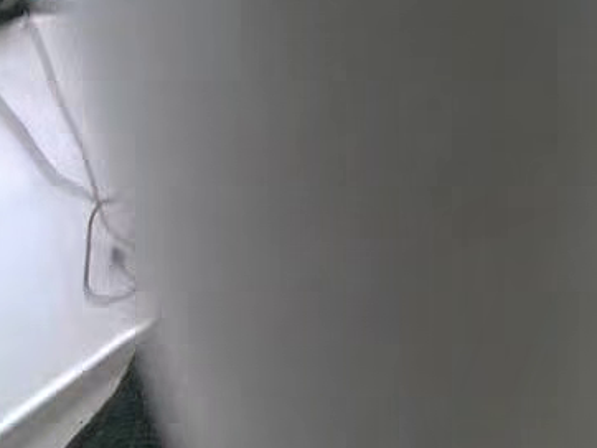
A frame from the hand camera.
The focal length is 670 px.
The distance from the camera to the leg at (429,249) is 6 centimetres.
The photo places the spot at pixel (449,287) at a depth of 6 centimetres.
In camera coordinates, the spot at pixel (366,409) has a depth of 7 centimetres.
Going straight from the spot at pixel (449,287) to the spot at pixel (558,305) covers 1 centimetre.
